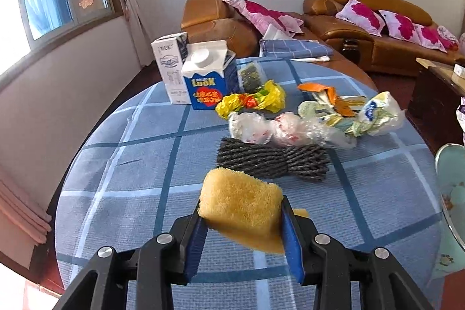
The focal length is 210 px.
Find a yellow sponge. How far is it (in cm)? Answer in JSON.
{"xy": [239, 201], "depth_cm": 9.7}
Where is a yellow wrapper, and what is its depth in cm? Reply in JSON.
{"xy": [253, 99], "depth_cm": 29.6}
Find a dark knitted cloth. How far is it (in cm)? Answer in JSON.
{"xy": [273, 158], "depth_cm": 21.4}
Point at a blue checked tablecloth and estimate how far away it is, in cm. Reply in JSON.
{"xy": [143, 198], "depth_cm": 22.7}
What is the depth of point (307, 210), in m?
0.193
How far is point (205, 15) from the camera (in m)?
1.052
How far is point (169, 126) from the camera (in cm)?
32.3
